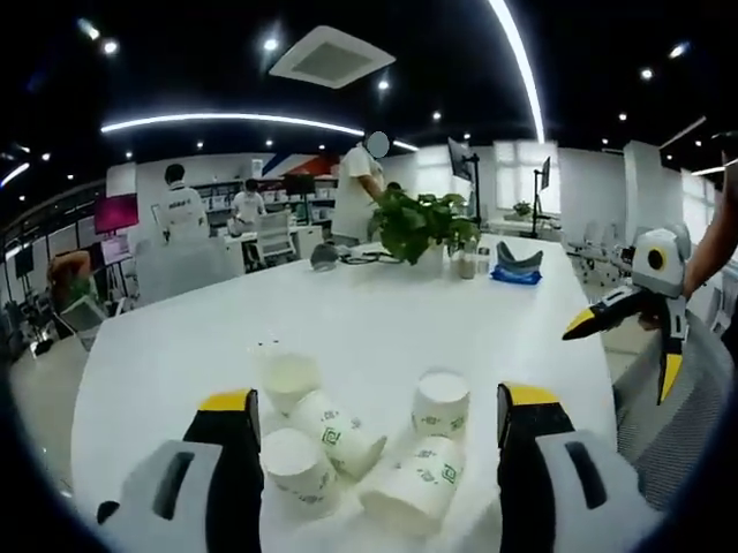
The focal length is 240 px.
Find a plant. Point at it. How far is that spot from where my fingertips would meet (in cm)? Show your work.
Where the fingertips would meet: at (369, 369), depth: about 12.4 cm
Plant: at (408, 224), depth: about 71.3 cm
Ahead = object depth - fingertip depth = 71.3 - 12.4 = 58.9 cm
Right of the fingertips: about 10.5 cm
Down from the fingertips: about -20.5 cm
Distance = sqrt(ahead^2 + right^2 + down^2) = sqrt(58.9^2 + 10.5^2 + (-20.5)^2) = 63.2 cm
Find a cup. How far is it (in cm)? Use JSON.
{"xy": [352, 448], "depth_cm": 17.6}
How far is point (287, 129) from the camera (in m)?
4.47
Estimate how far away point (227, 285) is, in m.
0.83
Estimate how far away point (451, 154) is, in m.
1.84
